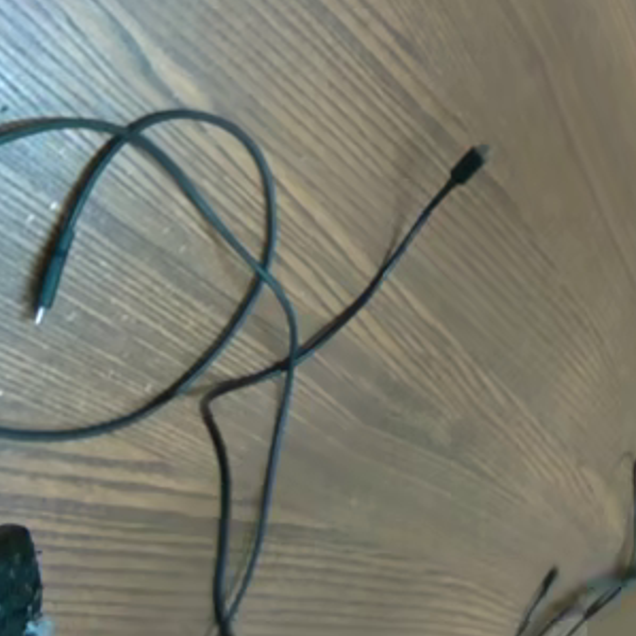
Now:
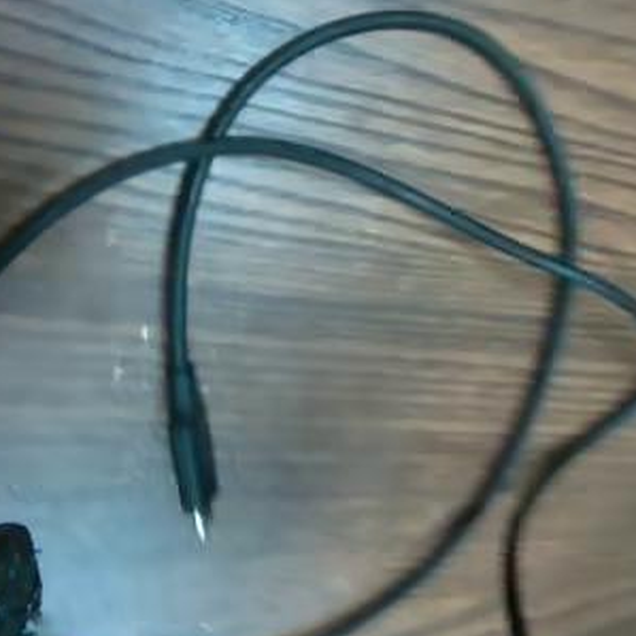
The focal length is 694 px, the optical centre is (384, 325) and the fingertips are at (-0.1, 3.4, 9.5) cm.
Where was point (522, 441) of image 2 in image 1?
[204, 367]
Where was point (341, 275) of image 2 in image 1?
[156, 228]
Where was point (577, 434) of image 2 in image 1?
[233, 378]
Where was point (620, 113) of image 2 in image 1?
[304, 219]
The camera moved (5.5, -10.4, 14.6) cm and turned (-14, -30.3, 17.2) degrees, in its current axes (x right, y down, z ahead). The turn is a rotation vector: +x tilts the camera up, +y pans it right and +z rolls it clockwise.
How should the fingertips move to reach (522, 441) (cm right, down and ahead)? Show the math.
Same point in image 1: (204, 367)
Lens distortion: small
With the camera's turn undone = (204, 367) rotated by (14, 30.3, -17.2) degrees = (571, 190)
Shift in y = 190 − 441 = -251 px
Pixels from centre = 190 − 325 = -135 px
Depth = (focal length × move down − pixels from centre × move ahead) ÷ shift = (694 × (-10.4) − (-135) × 14.6) ÷ (-251) = (-7217.6 − (-1971)) ÷ (-251) = -5246.6 ÷ (-251) = 20.9 cm
Right of the camera = (x − centre x) × depth ÷ focal length = (522 − 384) × 20.9 ÷ 694 = 4.2 cm
Down from the camera = (y − centre y) × depth ÷ focal length = (441 − 325) × 20.9 ÷ 694 = 3.5 cm
From the fingertips = (right, down, depth) − fingertips = (4.2, 3.5, 20.9) − (-0.1, 3.4, 9.5) = (4.3, 0.1, 11.4) cm
If I closed now, would that point be between the fingertips? no
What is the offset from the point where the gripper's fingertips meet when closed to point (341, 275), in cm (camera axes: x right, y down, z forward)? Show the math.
Same point in image 1: (156, 228)
Lens distortion: small
With the camera's turn undone = (156, 228) rotated by (14, 30.3, -17.2) degrees = (481, 71)
Shift in y = 71 − 275 = -204 px
Pixels from centre = 71 − 325 = -254 px
Depth = (focal length × move down − pixels from centre × move ahead) ÷ shift = (694 × (-10.4) − (-254) × 14.6) ÷ (-204) = (-7217.6 − (-3708.4)) ÷ (-204) = -3509.2 ÷ (-204) = 17.2 cm
Right of the camera = (x − centre x) × depth ÷ focal length = (341 − 384) × 17.2 ÷ 694 = -1.1 cm
Down from the camera = (y − centre y) × depth ÷ focal length = (275 − 325) × 17.2 ÷ 694 = -1.2 cm
From the fingertips = (right, down, depth) − fingertips = (-1.1, -1.2, 17.2) − (-0.1, 3.4, 9.5) = (-1.0, -4.6, 7.7) cm
If I closed now, would that point be between the fingertips? no
